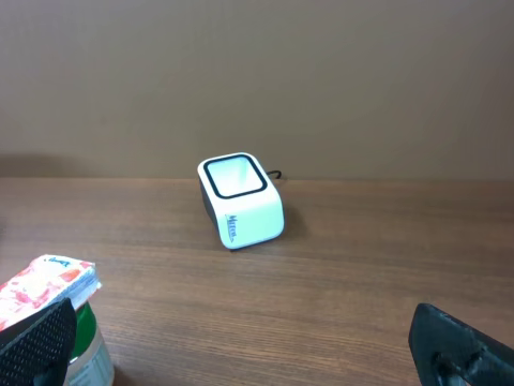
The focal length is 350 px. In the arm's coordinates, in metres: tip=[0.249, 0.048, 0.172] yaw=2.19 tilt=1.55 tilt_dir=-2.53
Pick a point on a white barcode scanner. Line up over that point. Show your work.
White barcode scanner: pixel (242, 203)
Where the gripper would land: below the picture
Offset right in the picture ~ -0.012 m
Offset up in the picture ~ 0.322 m
Picture right, in the arm's axes = (cos(yaw), sin(yaw)) = (cos(2.19), sin(2.19)) = (-0.580, 0.814)
Picture up, in the arm's axes = (-sin(yaw), cos(yaw)) = (-0.814, -0.580)
Move = offset right * picture right + offset up * picture up = -0.012 * (-0.580, 0.814) + 0.322 * (-0.814, -0.580) = (-0.255, -0.197) m
New position = tip + move = (0.249, 0.048) + (-0.255, -0.197) = (-0.006, -0.149) m
Length of the move = sqrt((-0.255)**2 + (-0.197)**2) = 0.322 m
Lined up before the move (within 0.02 m)? 0.322 >= 0.02, so no
